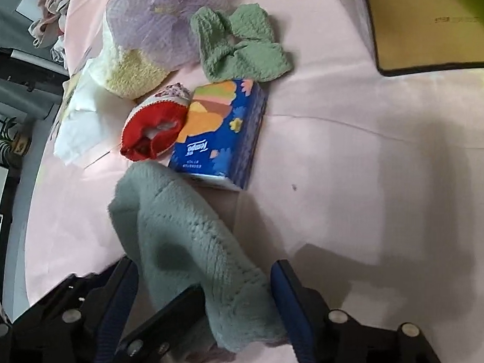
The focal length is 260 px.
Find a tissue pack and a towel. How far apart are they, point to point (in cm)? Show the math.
Tissue pack: pixel (217, 138), depth: about 15.5 cm
Towel: pixel (256, 57), depth: about 16.3 cm
Offset in the image plane: about 6.8 cm
Depth offset = 16.3 - 15.5 = 0.8 cm
Distance = sqrt(offset in the image plane^2 + depth offset^2) = sqrt(6.8^2 + 0.8^2) = 6.8 cm
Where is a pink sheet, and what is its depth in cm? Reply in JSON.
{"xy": [401, 195], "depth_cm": 11.0}
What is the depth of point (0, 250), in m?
1.578
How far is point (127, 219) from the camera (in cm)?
16.6
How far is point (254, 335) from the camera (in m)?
0.103
